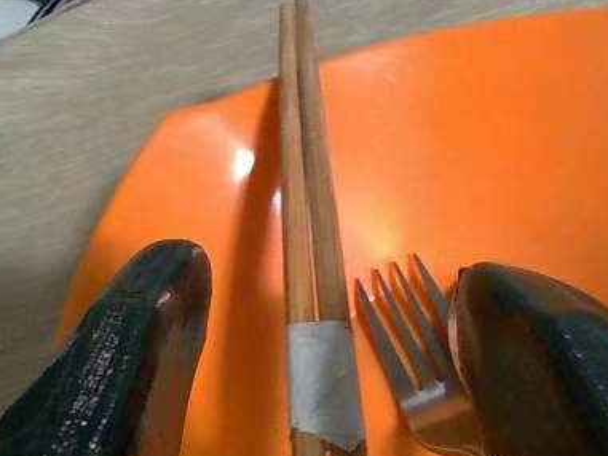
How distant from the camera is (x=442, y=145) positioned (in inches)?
7.43

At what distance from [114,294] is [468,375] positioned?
2.16 inches

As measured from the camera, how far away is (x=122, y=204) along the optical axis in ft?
0.573

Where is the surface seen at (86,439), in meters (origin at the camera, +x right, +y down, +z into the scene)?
(-0.021, 0.020, 0.060)

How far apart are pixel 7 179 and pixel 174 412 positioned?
9.47 inches

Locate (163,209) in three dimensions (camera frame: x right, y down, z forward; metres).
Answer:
(-0.038, -0.005, 0.174)

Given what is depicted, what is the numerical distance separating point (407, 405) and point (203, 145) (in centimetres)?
9.0

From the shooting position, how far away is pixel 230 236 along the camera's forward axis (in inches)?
6.98

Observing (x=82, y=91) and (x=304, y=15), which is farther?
(x=82, y=91)

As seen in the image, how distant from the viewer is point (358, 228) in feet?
0.634

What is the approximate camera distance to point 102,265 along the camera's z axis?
0.167 meters

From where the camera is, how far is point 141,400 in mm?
65

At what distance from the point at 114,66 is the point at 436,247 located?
0.198 m

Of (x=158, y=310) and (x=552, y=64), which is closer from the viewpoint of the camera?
(x=158, y=310)

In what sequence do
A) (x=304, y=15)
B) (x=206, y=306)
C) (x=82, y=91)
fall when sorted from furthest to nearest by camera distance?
(x=82, y=91)
(x=304, y=15)
(x=206, y=306)

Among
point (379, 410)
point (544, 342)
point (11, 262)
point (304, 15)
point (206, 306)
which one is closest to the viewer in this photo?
point (544, 342)

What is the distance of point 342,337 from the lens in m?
0.122

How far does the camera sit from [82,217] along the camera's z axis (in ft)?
0.864

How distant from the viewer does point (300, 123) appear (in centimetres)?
16.9

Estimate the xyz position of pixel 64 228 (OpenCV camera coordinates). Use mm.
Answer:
(-99, 1, 262)

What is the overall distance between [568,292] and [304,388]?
0.161ft

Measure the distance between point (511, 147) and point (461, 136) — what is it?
1.4 cm

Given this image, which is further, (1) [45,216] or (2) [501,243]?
(1) [45,216]
